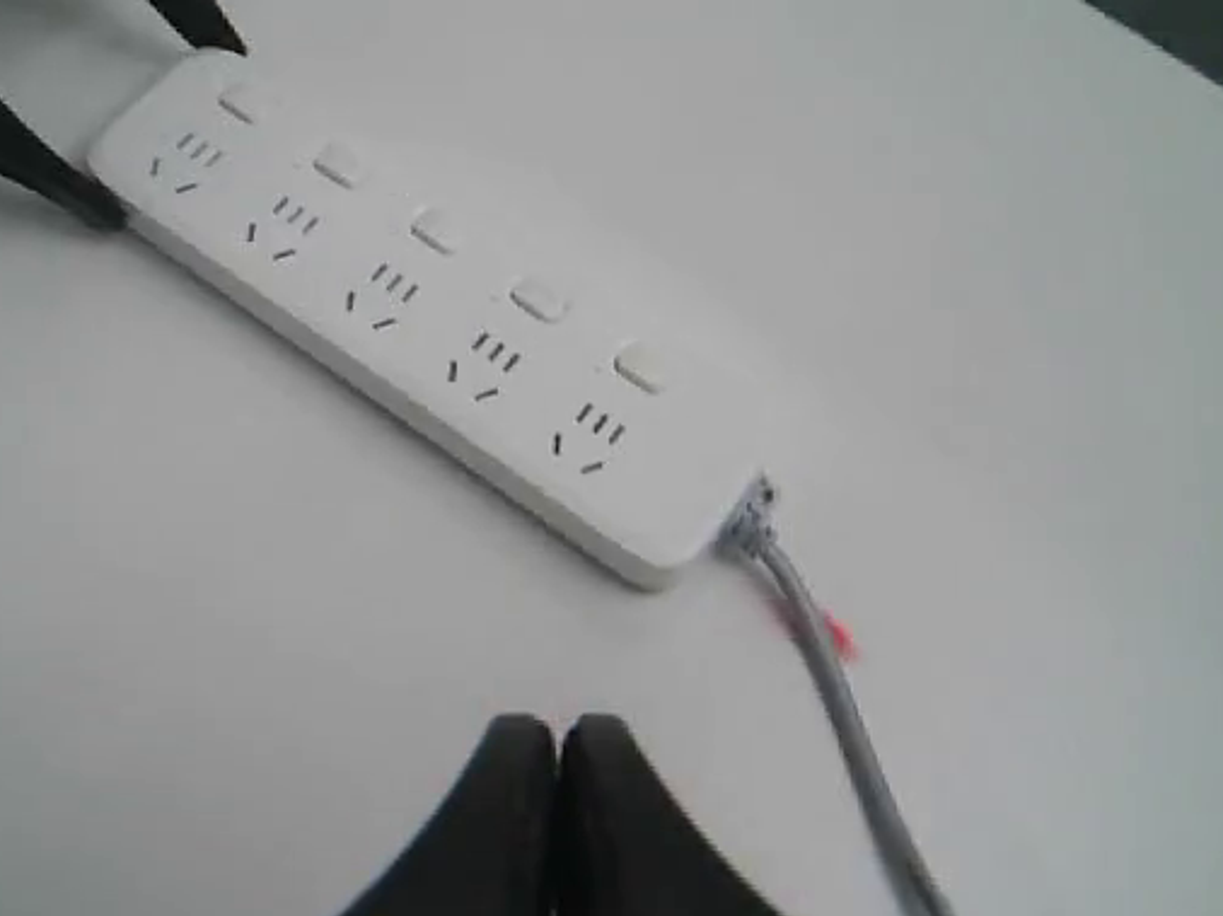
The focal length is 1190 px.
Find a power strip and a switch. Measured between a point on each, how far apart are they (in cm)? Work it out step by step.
Power strip: at (561, 404), depth: about 38.1 cm
Switch: at (535, 296), depth: about 39.7 cm
Gap in the image plane: about 3.9 cm
Depth gap = 39.7 - 38.1 = 1.6 cm
Straight-line distance = sqrt(gap in the image plane^2 + depth gap^2) = sqrt(3.9^2 + 1.6^2) = 4.2 cm
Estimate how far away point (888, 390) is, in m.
0.42
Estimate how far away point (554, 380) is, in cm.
38.5
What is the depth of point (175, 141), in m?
0.41
